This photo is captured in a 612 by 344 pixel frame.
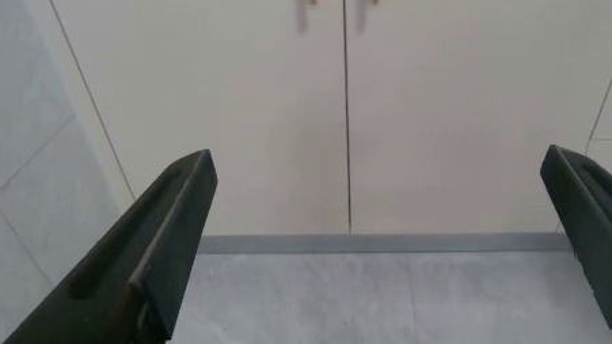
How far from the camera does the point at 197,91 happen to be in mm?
722

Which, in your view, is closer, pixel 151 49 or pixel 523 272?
pixel 151 49

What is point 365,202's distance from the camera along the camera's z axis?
0.846 metres

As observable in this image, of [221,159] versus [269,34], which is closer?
[269,34]

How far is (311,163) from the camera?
795 mm

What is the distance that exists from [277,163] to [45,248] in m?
0.376

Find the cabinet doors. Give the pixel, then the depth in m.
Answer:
(460, 68), 0.657 m

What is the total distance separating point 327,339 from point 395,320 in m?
0.139

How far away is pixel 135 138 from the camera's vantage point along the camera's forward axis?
793 millimetres

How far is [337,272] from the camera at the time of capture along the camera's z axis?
973 mm

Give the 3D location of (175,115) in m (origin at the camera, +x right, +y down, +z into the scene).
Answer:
(-0.212, -0.092, 0.755)

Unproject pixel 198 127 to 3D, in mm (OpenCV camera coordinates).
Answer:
(-178, -74, 767)

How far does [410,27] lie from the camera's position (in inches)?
24.65

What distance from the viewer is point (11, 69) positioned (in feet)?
2.083

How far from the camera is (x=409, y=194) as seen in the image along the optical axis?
2.702 ft

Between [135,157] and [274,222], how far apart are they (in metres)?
0.283

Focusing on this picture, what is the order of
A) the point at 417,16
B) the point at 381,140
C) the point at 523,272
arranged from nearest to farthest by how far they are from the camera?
1. the point at 417,16
2. the point at 381,140
3. the point at 523,272

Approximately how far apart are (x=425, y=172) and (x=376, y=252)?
286mm
